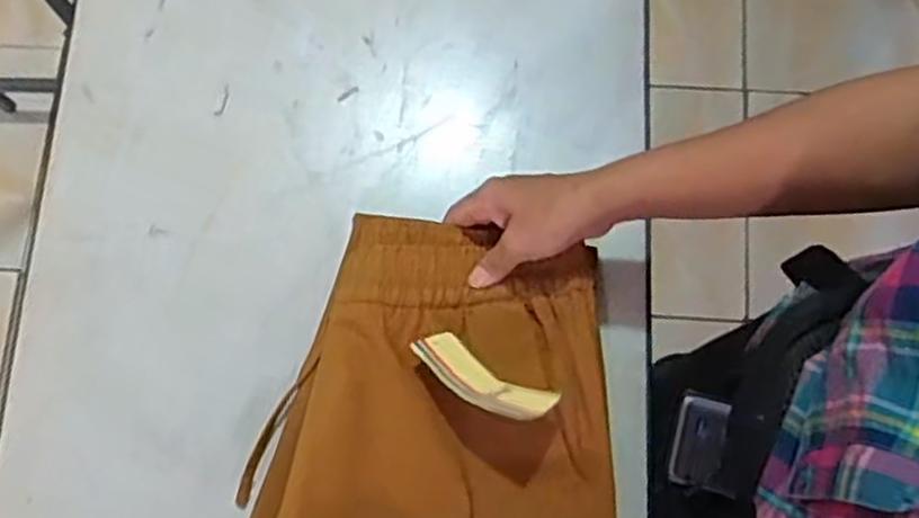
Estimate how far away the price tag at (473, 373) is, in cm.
53.3
